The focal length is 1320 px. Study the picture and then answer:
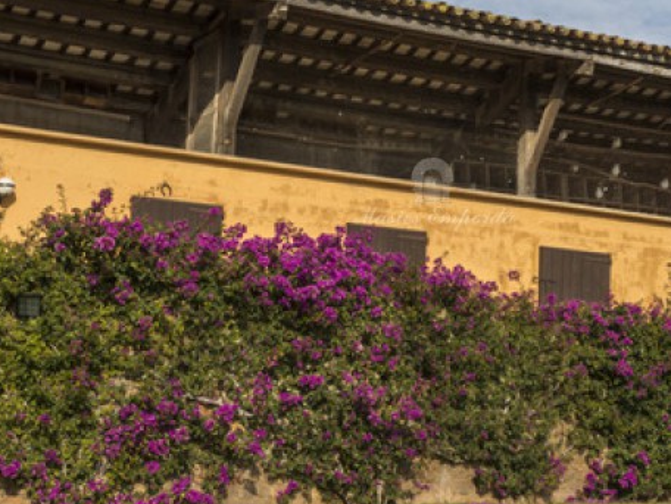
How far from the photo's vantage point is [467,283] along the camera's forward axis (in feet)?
51.9

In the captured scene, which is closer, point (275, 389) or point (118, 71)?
point (275, 389)

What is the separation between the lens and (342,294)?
1493cm

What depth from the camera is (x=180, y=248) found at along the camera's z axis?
1431cm

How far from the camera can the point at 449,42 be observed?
57.4 feet

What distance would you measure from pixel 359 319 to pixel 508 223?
302 centimetres

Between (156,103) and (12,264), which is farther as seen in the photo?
(156,103)

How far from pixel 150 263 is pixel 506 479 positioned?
4.78 meters

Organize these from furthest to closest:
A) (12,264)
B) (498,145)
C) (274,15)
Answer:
(498,145) > (274,15) > (12,264)

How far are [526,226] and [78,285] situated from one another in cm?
611

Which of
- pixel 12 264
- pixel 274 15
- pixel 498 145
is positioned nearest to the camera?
pixel 12 264

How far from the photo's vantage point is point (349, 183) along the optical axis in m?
16.4

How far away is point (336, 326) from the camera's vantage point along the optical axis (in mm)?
14873

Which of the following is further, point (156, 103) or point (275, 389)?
point (156, 103)

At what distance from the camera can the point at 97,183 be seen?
591 inches

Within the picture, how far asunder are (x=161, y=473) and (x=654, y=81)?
9485mm

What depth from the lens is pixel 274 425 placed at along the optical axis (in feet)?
47.0

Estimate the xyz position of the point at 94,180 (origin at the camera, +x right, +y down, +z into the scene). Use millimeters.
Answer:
(-2671, -803, 14998)

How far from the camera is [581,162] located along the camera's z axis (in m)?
21.0

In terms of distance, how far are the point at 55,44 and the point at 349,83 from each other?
13.9 feet

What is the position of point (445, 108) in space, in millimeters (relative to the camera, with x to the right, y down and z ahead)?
(1657, -2169, 19888)

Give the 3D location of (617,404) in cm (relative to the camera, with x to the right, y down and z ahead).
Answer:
(349, 188, 1627)

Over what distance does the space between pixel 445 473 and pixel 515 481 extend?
0.82 meters
